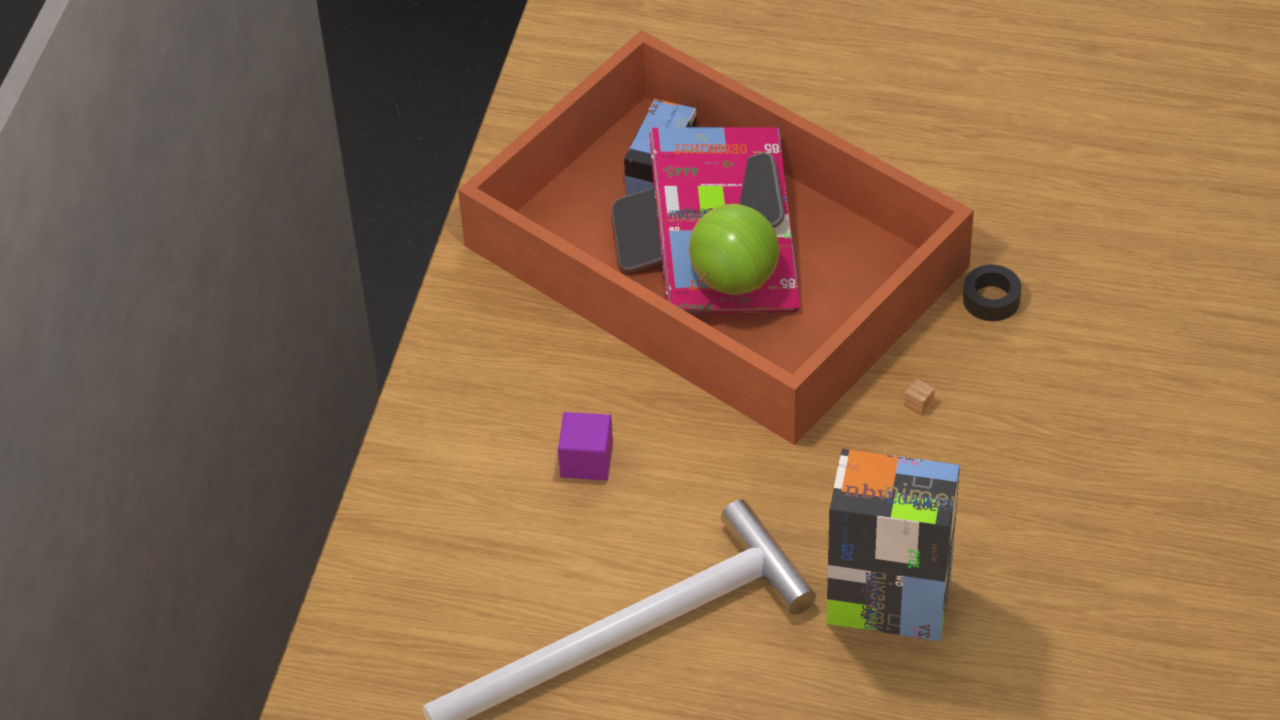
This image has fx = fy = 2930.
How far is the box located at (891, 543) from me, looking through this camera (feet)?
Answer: 7.6 ft
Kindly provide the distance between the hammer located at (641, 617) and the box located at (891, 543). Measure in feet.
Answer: 0.7 ft
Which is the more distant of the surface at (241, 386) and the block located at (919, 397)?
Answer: the surface at (241, 386)
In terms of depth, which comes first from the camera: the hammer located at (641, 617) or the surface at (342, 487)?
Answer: the hammer located at (641, 617)
